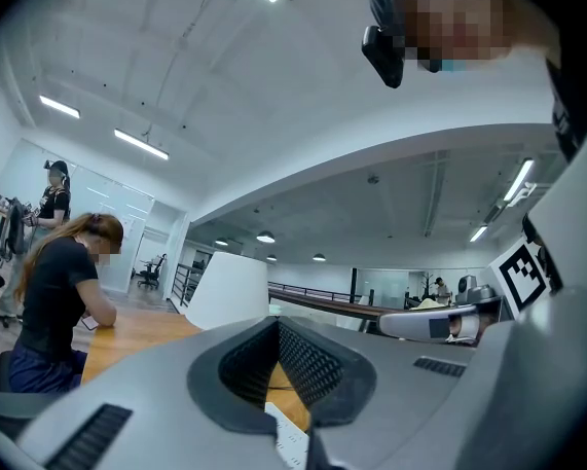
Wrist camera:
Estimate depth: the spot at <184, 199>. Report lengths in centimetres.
337.0 centimetres.
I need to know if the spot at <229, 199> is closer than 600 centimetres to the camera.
Yes.
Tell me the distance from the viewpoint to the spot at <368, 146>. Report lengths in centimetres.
111.0 centimetres.
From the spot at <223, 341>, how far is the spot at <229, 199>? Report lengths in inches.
104.0 inches.
